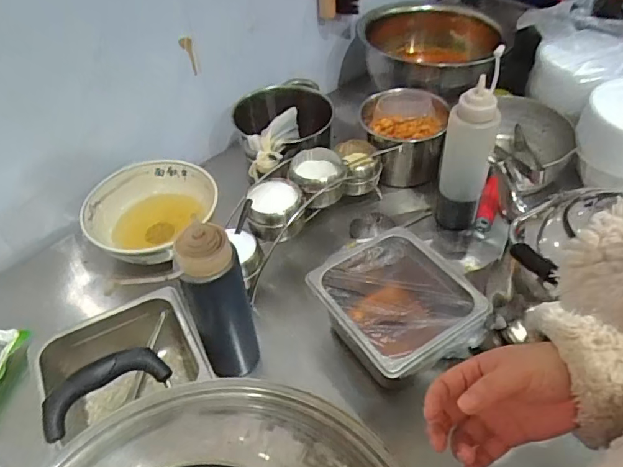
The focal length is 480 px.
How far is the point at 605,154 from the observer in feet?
2.445

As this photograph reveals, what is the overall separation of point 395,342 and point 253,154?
15.24 inches

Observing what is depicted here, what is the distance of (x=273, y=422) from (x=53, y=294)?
802mm

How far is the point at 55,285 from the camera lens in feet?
3.260

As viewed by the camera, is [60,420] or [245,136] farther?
[245,136]

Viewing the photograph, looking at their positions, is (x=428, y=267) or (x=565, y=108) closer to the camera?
(x=428, y=267)

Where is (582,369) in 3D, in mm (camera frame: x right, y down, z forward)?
(183, 92, 325)

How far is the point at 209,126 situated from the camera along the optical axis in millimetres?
1046

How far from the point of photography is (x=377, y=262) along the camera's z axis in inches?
24.29

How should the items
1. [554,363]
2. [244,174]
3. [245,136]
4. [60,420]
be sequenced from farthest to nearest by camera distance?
[244,174] → [245,136] → [60,420] → [554,363]

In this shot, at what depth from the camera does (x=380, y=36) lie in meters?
1.057

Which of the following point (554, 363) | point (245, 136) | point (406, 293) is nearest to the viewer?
point (554, 363)

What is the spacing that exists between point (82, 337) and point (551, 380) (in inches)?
19.78

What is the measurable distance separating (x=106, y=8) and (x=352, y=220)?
0.547 metres

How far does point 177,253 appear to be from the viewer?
479mm

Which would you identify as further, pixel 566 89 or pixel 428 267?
pixel 566 89

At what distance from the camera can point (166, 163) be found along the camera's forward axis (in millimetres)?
825

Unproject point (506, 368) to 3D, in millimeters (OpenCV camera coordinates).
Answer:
(139, 96, 343)

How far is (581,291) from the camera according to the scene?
22.7 cm

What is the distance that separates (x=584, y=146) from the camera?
0.751 metres

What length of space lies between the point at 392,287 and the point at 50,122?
2.632ft

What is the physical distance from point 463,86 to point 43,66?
2.574ft

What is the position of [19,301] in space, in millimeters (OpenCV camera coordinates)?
(-588, 137, 984)
